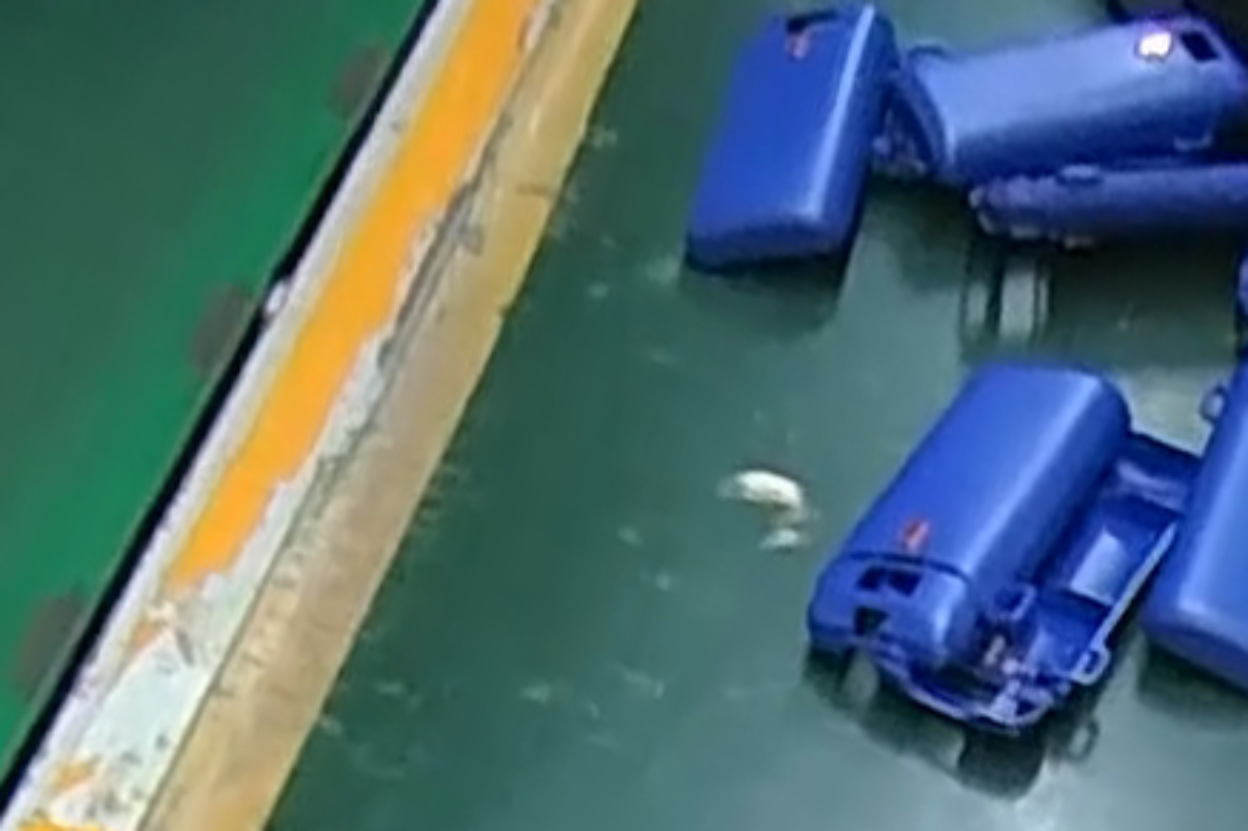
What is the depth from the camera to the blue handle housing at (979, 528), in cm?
44.9
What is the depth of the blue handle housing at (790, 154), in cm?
53.4
